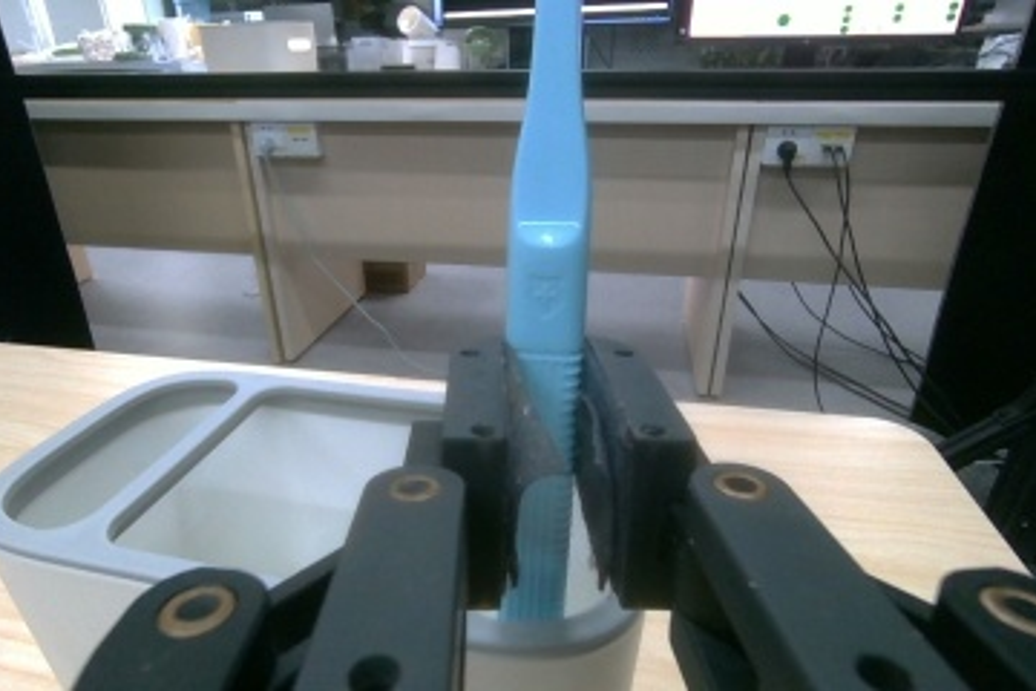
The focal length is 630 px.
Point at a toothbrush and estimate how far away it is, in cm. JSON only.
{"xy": [548, 202], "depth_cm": 8.7}
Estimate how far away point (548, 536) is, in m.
0.094
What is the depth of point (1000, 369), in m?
1.128
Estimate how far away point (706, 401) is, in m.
1.697
